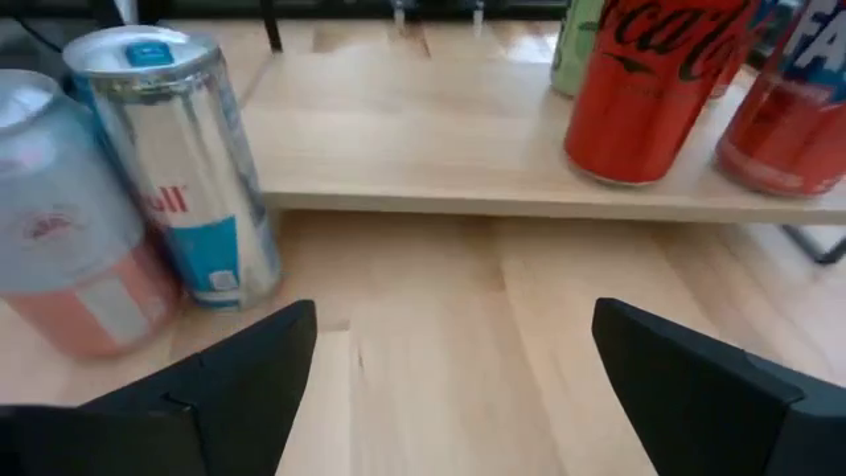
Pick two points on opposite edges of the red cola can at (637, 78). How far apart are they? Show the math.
Physical size ~ 5.9 cm
Opposite edges: (589, 64), (705, 98)
Size in pixels = sqrt((705 - 589)**2 + (98 - 64)**2) = 121 px
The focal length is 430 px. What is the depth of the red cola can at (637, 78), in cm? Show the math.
Distance from the camera = focal length * physical size / size in pixels = 430 * 5.9 / 121 = 21.0 cm
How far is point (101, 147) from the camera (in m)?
0.166
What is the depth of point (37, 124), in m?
0.147
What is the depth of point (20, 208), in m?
0.151
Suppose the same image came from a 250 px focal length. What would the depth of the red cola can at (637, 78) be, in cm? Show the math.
Distance from the camera = focal length * physical size / size in pixels = 250 * 5.9 / 121 = 12.2 cm
